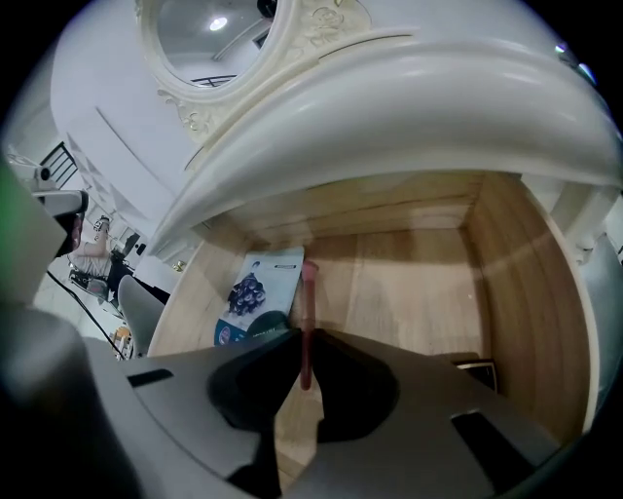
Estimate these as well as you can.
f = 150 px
### Distance from camera to the thin pink stick at (307, 293): does it exceed 6 centimetres? Write 1 for yes and 0 for no.
1

### Compute the norm of the vector from the glossy blue packet at (256, 297) to the thin pink stick at (307, 293). Report lengths in centimeters. Number only.
7.6

### depth of the glossy blue packet at (256, 297)
Report lengths in centimeters. Number only.
17.5

### Estimate how far the surface at (282, 235) lies from the surface at (267, 328) in the physical scene. Report lengths in centimeters. Number only.
12.6

### how far is the surface at (189, 290) from the surface at (385, 248) in real life
Report lengths in centimeters. Number only.
23.4

### Depth reading at the surface at (380, 325)? Report lengths in centimeters. Number only.
10.4

